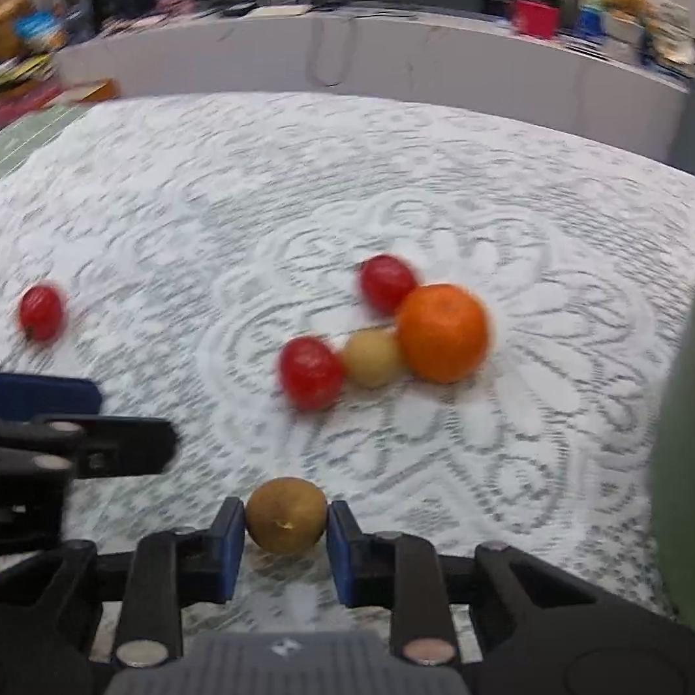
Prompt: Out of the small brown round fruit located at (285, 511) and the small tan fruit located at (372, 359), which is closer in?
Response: the small brown round fruit

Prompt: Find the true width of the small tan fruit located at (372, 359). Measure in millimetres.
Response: 24 millimetres

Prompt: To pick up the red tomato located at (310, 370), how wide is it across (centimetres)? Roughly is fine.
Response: 3 centimetres

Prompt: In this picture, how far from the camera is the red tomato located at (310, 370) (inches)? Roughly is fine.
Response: 8 inches

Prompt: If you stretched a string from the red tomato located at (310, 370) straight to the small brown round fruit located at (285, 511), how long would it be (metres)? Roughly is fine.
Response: 0.08 metres

